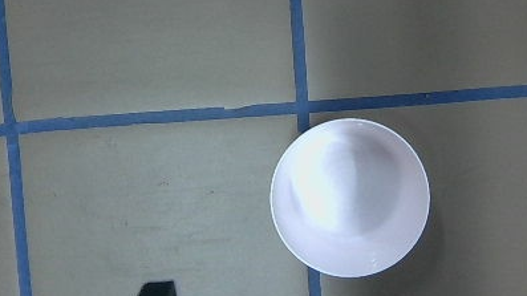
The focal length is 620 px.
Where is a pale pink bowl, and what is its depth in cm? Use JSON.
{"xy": [351, 198], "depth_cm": 49.5}
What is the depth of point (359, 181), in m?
0.494
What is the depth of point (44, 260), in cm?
50.8
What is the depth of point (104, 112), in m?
0.501
